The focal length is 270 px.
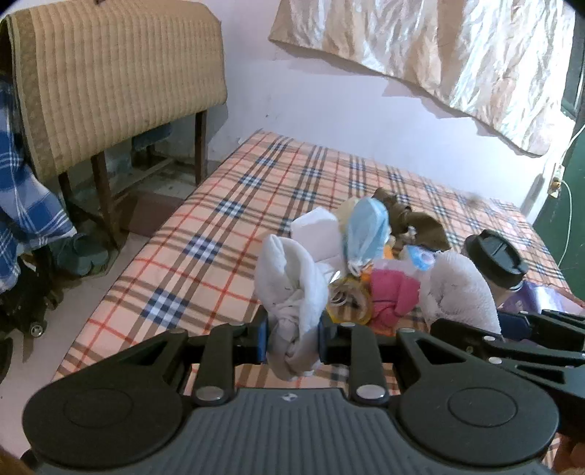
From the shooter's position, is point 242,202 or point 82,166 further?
point 82,166

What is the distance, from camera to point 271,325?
0.410 ft

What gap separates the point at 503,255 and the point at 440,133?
0.931m

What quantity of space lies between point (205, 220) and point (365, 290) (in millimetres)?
236

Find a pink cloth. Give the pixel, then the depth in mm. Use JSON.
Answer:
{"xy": [393, 296], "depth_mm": 287}

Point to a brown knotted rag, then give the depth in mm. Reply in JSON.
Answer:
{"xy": [417, 219], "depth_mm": 401}

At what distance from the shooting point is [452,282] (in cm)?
16.0

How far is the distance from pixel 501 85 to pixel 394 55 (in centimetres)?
47.5

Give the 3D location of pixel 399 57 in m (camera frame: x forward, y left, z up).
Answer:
(0.794, -0.403, 0.734)

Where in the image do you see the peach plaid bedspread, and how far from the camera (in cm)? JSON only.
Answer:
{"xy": [219, 234], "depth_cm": 36.1}

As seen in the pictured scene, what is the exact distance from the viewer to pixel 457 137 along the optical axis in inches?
36.47

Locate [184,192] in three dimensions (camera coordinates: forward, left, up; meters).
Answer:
(1.177, 0.502, 0.266)

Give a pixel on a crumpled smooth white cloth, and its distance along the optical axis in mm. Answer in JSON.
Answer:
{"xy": [291, 289], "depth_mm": 133}

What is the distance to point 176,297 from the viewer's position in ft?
0.899

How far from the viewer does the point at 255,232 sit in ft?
1.255

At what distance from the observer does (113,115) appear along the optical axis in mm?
525

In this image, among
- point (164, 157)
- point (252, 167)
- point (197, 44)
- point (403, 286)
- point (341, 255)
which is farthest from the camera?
point (164, 157)

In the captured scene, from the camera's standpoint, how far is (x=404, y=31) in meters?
0.714

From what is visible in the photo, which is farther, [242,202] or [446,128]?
[446,128]

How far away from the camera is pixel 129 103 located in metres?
0.555

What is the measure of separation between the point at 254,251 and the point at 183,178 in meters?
1.090

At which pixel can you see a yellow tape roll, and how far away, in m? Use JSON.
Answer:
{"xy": [351, 311], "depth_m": 0.315}
